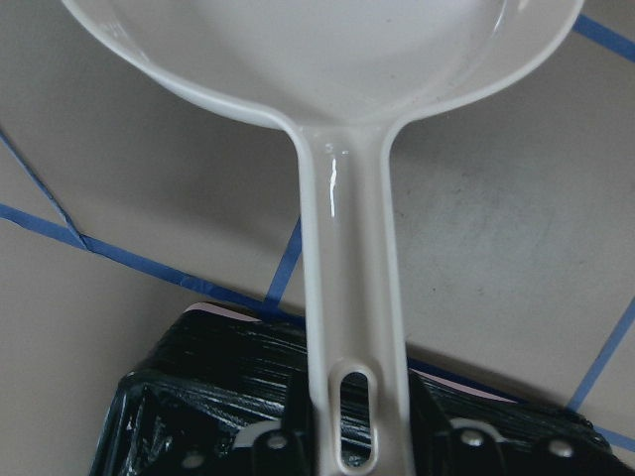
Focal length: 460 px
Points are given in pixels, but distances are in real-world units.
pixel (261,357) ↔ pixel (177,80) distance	0.152 m
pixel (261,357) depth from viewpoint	0.246 m
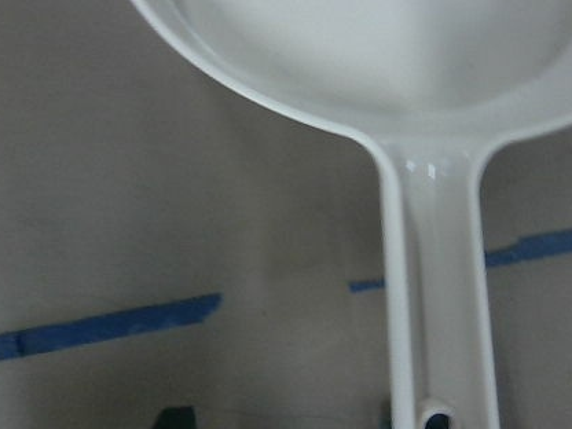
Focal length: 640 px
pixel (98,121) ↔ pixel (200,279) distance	0.074 m
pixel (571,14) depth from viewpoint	0.263 m
